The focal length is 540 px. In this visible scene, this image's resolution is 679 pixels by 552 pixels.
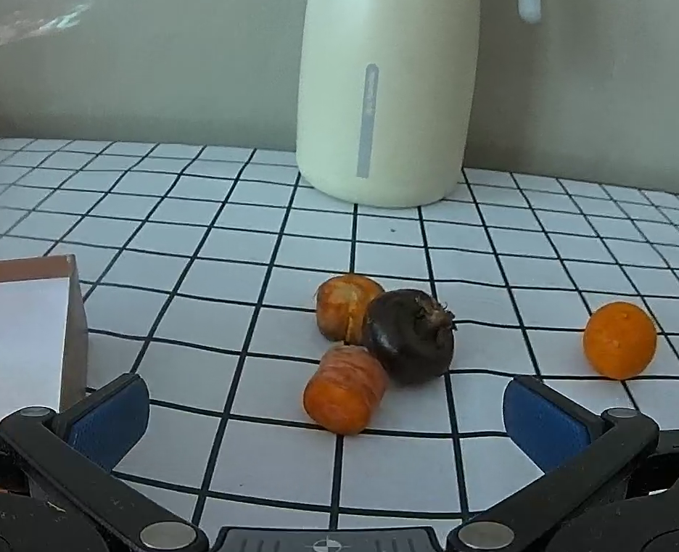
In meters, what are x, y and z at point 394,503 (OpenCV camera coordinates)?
(0.020, 0.082, 0.182)

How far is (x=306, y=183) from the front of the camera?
42.0 cm

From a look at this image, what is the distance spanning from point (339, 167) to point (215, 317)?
0.159 meters

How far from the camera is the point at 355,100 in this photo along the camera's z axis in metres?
0.347

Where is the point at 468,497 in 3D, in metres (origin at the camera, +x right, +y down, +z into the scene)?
(0.048, 0.082, 0.186)

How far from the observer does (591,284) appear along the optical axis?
0.321 metres

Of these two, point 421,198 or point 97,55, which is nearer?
point 421,198

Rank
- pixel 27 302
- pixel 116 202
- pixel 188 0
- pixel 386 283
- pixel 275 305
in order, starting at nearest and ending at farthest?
pixel 27 302
pixel 275 305
pixel 386 283
pixel 116 202
pixel 188 0

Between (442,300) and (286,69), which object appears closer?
(442,300)

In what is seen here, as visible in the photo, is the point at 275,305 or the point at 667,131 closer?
the point at 275,305

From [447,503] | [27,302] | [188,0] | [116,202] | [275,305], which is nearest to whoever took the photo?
[447,503]

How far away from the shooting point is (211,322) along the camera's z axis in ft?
0.865

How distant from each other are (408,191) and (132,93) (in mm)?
302

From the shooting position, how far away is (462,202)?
411mm

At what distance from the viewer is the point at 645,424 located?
0.288 ft

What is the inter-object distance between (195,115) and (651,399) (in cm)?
45.3

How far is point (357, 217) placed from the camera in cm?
37.5

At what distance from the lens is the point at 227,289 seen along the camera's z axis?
290 millimetres

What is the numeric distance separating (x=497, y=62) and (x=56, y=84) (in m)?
0.444

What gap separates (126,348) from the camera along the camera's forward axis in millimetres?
240

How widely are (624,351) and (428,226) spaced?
174 mm

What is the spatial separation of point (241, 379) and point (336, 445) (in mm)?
53

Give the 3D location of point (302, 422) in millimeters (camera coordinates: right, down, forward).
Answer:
(-15, 59, 214)
